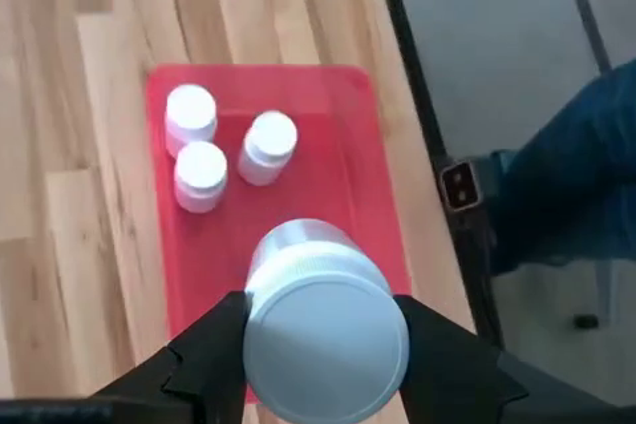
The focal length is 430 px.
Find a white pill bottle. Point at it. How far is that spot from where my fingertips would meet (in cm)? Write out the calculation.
Where the fingertips would meet: pixel (327, 317), depth ~ 11.0 cm
White pill bottle: pixel (323, 348), depth ~ 8.5 cm
Forward = object depth - fingertip depth = 8.5 - 11.0 = -2.5 cm
Right of the fingertips ~ -0.3 cm
Down from the fingertips ~ 0.2 cm
Distance = sqrt(forward**2 + right**2 + down**2) = sqrt((-2.5)**2 + (-0.3)**2 + 0.2**2) = 2.5 cm
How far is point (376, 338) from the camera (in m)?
0.086
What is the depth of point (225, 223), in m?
0.382
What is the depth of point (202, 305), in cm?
36.4
